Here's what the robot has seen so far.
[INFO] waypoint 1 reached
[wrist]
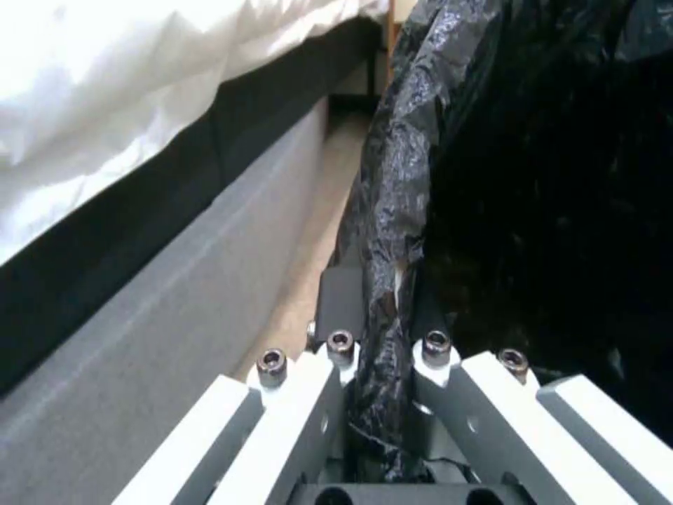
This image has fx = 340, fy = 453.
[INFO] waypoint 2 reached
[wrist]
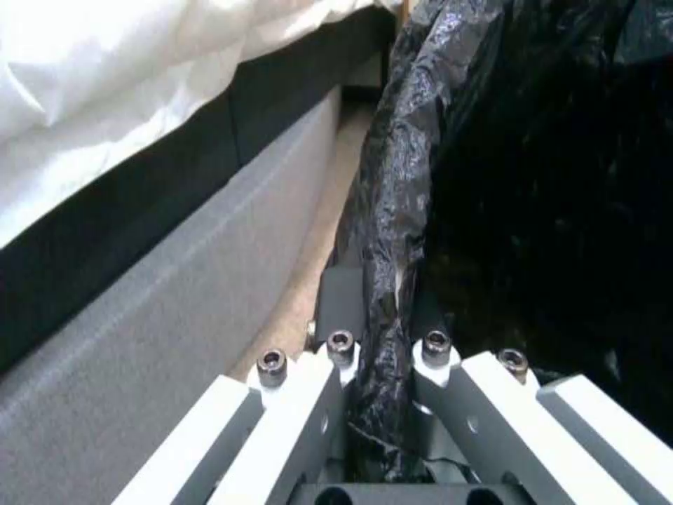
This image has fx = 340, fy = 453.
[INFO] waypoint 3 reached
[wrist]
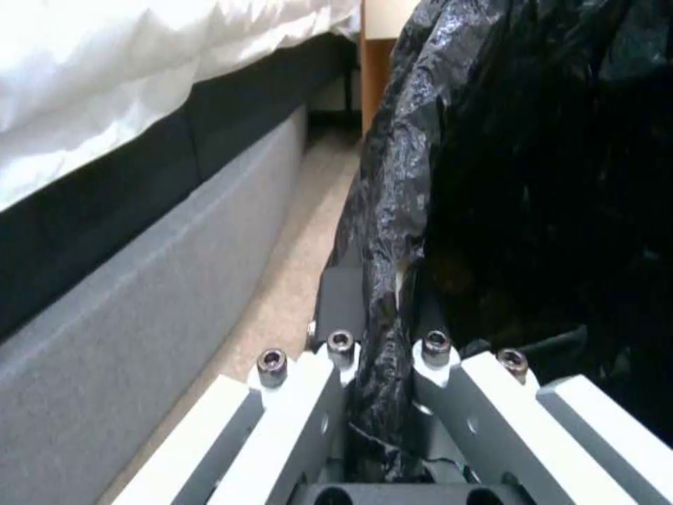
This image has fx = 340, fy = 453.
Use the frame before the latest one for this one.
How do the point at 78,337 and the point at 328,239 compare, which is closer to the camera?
The point at 78,337

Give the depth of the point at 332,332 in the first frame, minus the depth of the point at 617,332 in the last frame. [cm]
-9.5 centimetres

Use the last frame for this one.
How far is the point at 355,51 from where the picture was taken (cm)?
Approx. 126.8 centimetres

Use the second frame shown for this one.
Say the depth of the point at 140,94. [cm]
Approx. 27.6 centimetres

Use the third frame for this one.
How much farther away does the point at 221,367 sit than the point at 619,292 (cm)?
Approx. 32.9 centimetres

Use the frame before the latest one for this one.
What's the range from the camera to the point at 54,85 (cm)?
Approx. 20.9 centimetres

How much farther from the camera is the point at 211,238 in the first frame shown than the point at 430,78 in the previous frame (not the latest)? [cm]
30.9 centimetres

